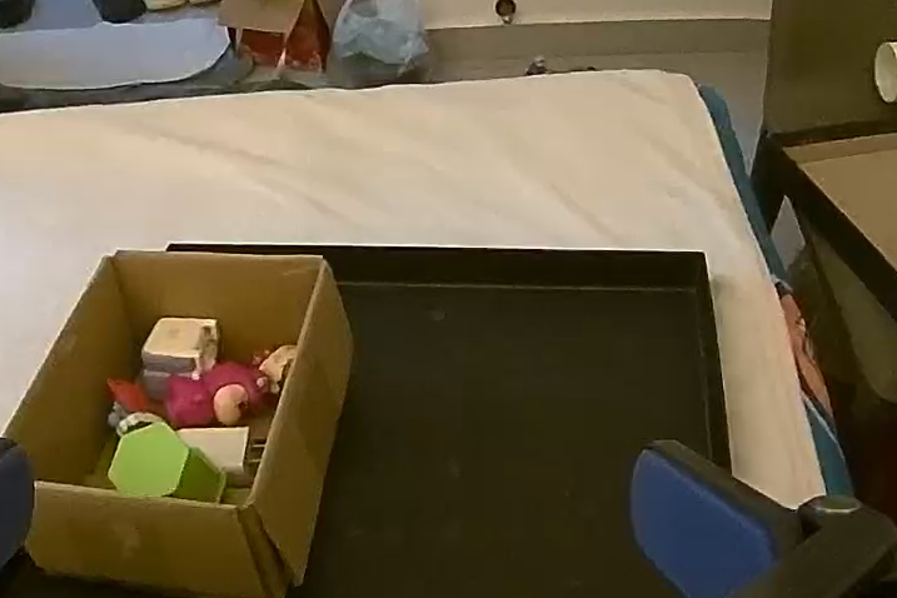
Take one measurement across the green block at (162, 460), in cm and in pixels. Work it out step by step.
True span ≈ 5.6 cm
Endpoints: (114, 457), (213, 465)
Span in pixels = √((213 − 114)² + (465 − 457)²) = 99 px
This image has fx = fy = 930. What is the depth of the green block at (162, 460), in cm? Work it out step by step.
Depth = focal length × true span ÷ span in pixels = 930 × 5.6 ÷ 99 = 52.6 cm
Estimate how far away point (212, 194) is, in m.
0.821
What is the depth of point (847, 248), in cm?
65.0
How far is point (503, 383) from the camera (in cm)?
60.0
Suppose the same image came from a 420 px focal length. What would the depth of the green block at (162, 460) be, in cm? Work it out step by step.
Depth = focal length × true span ÷ span in pixels = 420 × 5.6 ÷ 99 = 23.8 cm
